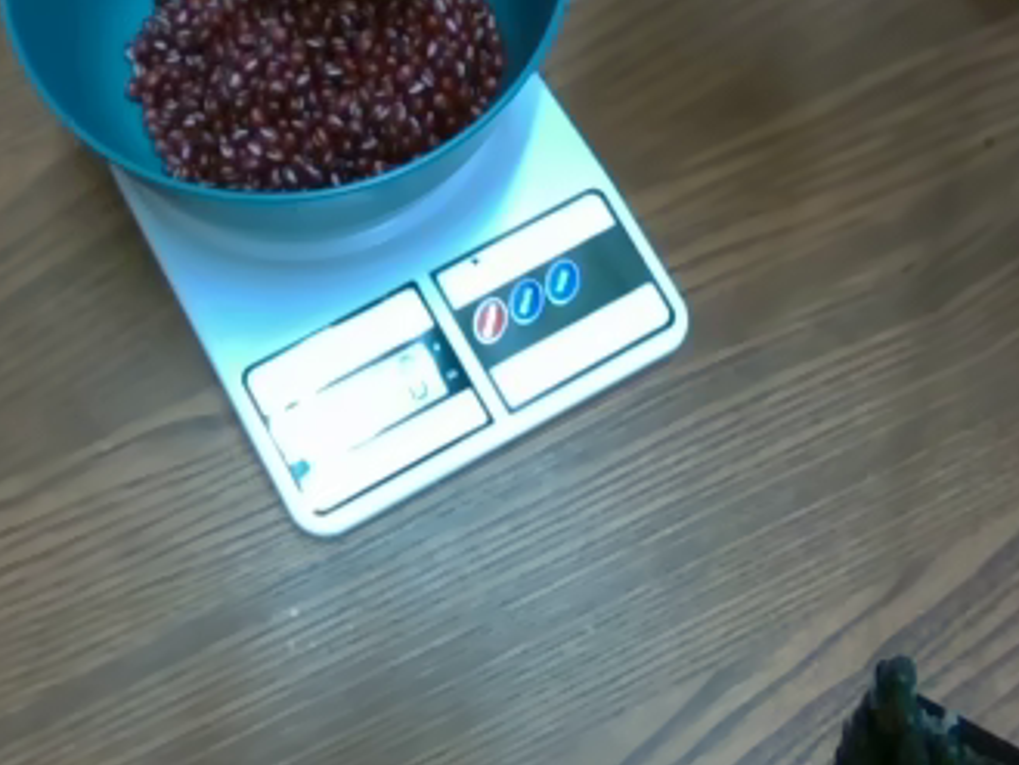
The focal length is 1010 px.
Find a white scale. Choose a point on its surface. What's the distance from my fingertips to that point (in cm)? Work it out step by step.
Where the fingertips would meet: pixel (364, 733), depth ≈ 9.5 cm
White scale: pixel (416, 329), depth ≈ 34.4 cm
Ahead = object depth − fingertip depth = 34.4 − 9.5 = 24.9 cm
Right of the fingertips ≈ 1.5 cm
Down from the fingertips ≈ -5.0 cm
Total distance = √(ahead² + right² + down²) = √(24.9² + 1.5² + (-5.0)²) = 25.4 cm
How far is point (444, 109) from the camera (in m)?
0.327
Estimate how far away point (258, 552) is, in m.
0.346
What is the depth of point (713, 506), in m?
0.344
